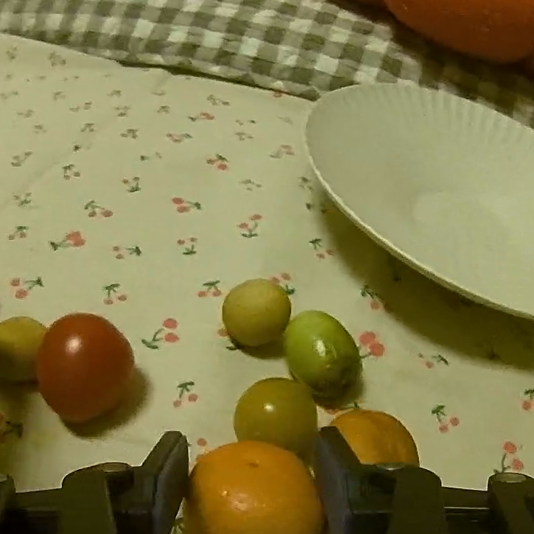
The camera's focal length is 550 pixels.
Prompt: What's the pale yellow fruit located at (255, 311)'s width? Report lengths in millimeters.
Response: 27

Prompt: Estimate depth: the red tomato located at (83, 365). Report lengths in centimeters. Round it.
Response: 18

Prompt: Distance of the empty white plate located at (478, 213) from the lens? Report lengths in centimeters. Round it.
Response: 31

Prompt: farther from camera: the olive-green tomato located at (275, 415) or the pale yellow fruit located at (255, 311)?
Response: pale yellow fruit

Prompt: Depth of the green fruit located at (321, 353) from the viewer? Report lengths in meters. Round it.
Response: 0.20

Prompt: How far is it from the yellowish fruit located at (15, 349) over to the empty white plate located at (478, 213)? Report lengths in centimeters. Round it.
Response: 26

